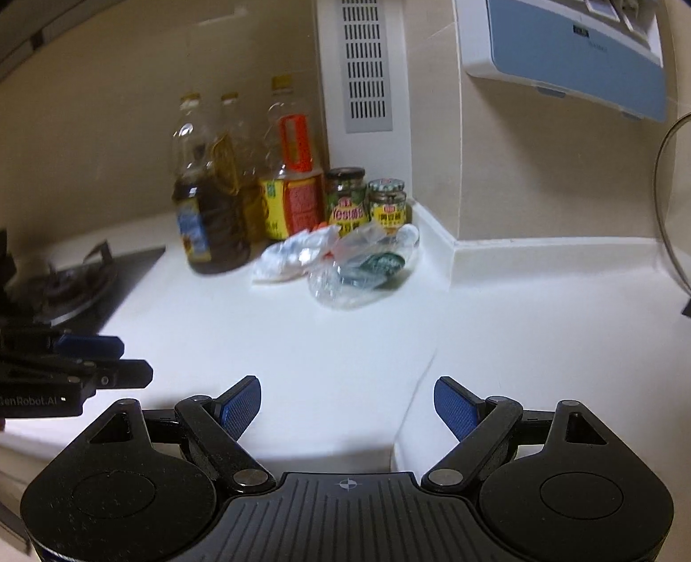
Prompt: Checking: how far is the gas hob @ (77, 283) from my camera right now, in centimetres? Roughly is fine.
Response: The z-distance from the camera to the gas hob @ (77, 283) is 43 cm.

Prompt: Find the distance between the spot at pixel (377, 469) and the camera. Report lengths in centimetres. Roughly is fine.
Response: The z-distance from the camera to the spot at pixel (377, 469) is 22 cm.

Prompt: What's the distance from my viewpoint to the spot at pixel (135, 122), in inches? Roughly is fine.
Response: In this image, the depth of the spot at pixel (135, 122) is roughly 23 in.

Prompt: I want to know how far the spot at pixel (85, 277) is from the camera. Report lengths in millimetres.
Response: The range from the camera to the spot at pixel (85, 277) is 455 mm.

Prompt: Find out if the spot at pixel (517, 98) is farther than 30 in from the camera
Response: no

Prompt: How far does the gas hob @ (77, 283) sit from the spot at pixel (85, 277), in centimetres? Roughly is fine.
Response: The vector from the spot at pixel (85, 277) to the gas hob @ (77, 283) has a length of 2 cm.

